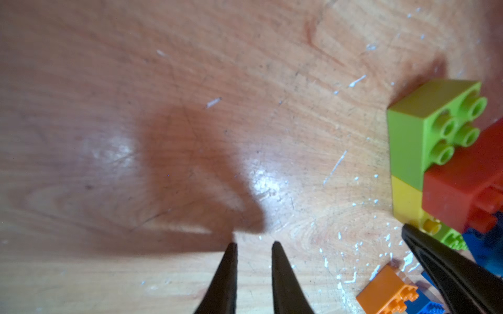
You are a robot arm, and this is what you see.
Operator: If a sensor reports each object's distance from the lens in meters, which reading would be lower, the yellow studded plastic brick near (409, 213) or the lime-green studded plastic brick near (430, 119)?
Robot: the lime-green studded plastic brick
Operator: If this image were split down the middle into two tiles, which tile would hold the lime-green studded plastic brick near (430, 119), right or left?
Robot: right
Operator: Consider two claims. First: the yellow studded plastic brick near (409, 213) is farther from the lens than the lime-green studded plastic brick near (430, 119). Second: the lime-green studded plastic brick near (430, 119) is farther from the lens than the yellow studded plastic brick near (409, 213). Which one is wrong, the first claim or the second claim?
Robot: the second claim
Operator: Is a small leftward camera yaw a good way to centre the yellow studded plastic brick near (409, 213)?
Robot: no
